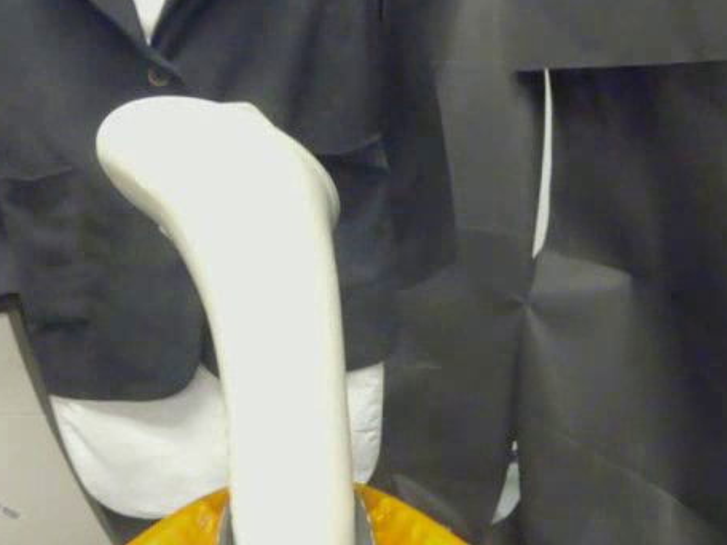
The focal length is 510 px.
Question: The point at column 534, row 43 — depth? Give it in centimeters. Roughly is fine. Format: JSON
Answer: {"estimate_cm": 79}

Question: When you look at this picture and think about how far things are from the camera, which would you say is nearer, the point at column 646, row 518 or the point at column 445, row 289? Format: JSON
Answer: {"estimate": "point at column 646, row 518"}

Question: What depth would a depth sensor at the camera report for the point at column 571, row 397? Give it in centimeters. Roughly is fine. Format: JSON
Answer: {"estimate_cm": 95}

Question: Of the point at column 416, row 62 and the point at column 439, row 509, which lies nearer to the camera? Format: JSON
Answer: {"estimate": "point at column 416, row 62"}

